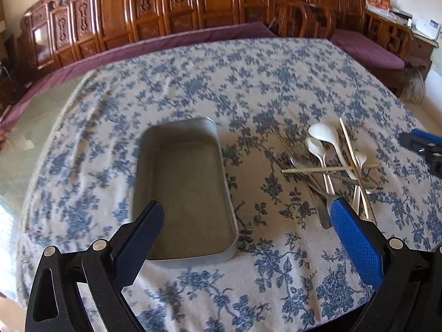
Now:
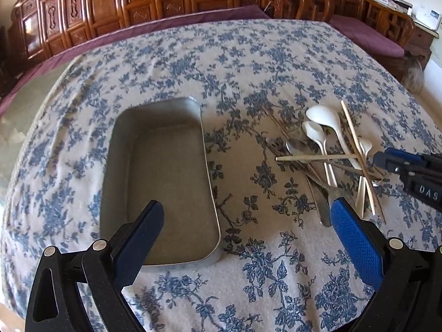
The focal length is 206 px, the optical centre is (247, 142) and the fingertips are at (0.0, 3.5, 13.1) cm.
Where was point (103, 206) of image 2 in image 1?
[131, 213]
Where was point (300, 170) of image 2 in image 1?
[303, 180]
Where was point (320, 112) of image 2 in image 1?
[321, 129]
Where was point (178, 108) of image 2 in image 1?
[196, 127]
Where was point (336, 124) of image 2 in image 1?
[334, 140]
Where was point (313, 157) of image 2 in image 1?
[314, 170]
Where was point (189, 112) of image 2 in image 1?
[206, 131]
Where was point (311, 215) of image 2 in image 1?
[312, 218]
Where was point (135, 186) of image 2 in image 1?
[158, 195]
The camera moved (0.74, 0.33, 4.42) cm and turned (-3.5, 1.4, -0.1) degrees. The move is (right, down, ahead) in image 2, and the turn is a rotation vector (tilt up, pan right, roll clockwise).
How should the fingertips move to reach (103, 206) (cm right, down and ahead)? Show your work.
Same point in image 1: (131, 213)
Lens distortion: too large to triangulate
Depth ~ 16.7 cm
Right of the camera ~ -14.8 cm
Down from the camera ~ 6.6 cm
Offset = (right, down, depth) - fingertips = (-14.8, 6.6, 16.7) - (0.0, 3.5, 13.1) = (-14.8, 3.1, 3.6) cm
Would the fingertips close on that exact spot? no
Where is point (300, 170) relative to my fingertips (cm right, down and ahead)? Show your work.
Same point in image 1: (303, 180)
Lens distortion: small
Without the rotation = (303, 180) rotated by (3.5, -1.4, 0.1) degrees = (297, 167)
Disparity in x = 297 - 300 = -3 px, too small to triangulate
Depth ~ 26.5 cm
Right of the camera ~ 7.0 cm
Down from the camera ~ 3.6 cm
Offset = (right, down, depth) - fingertips = (7.0, 3.6, 26.5) - (0.0, 3.5, 13.1) = (7.0, 0.1, 13.4) cm
Would the fingertips close on that exact spot? no
